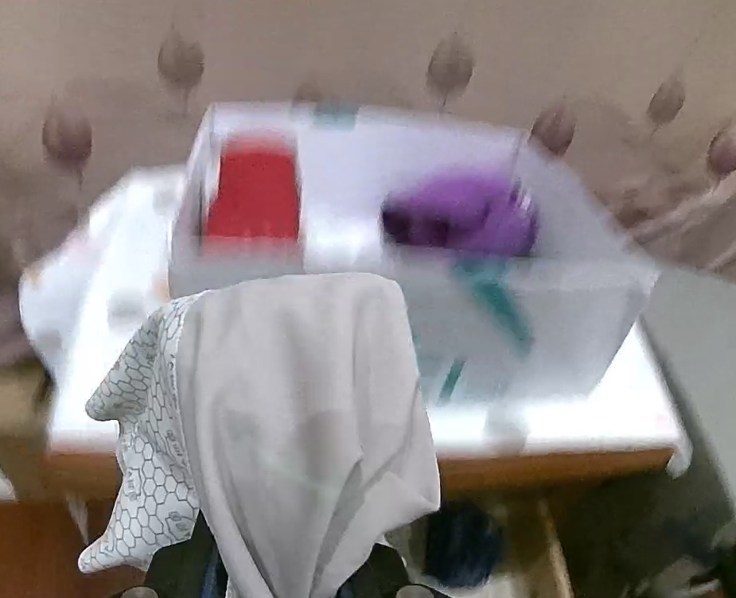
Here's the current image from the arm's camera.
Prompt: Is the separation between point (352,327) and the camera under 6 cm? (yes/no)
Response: no

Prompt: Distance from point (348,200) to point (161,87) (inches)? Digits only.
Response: 9.9

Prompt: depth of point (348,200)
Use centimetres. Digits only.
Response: 45.9

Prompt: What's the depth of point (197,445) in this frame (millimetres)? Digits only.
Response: 83

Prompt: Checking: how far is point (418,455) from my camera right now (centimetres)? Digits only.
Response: 9.5

